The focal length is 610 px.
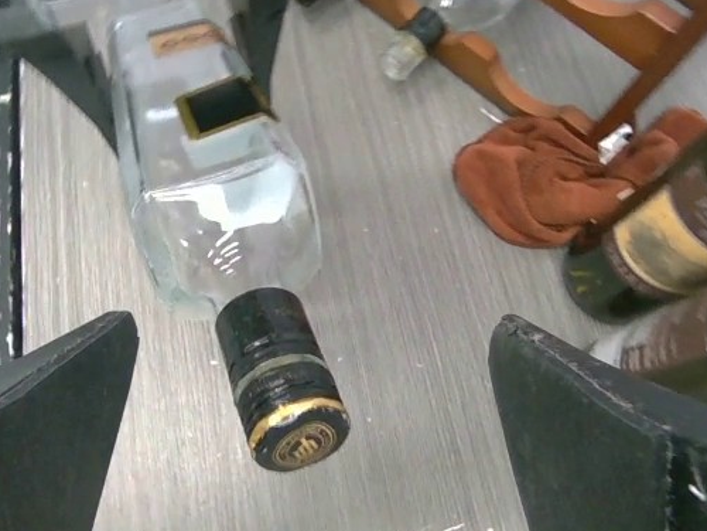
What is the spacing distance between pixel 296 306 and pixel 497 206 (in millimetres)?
298

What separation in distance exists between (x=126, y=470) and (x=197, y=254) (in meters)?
0.252

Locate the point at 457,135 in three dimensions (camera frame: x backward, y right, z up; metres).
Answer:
(-0.497, 0.083, 0.105)

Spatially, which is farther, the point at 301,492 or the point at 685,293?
the point at 301,492

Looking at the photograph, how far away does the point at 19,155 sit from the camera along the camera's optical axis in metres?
0.458

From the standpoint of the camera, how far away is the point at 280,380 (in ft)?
0.536

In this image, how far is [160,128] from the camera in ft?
0.766

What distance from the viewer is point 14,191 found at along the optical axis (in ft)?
1.466

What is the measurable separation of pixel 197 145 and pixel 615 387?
171 millimetres

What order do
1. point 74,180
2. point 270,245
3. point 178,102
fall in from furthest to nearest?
1. point 74,180
2. point 178,102
3. point 270,245

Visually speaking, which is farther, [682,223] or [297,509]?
[297,509]

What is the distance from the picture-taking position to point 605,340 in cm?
39.8

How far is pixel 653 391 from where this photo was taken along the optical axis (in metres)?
0.098

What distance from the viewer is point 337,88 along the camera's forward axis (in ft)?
1.642

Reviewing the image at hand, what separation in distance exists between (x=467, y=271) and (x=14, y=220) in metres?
0.339

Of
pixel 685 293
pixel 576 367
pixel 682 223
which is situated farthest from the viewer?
pixel 685 293

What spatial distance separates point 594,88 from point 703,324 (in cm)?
29.3

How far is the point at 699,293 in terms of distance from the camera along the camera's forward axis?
0.315 m

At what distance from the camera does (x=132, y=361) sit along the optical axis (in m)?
0.147

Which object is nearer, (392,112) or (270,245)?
(270,245)

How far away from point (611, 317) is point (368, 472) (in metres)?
0.199

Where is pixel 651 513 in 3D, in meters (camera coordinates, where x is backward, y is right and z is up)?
(-0.080, 0.038, -0.032)

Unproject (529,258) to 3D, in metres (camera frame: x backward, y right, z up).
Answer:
(-0.467, 0.131, 0.006)
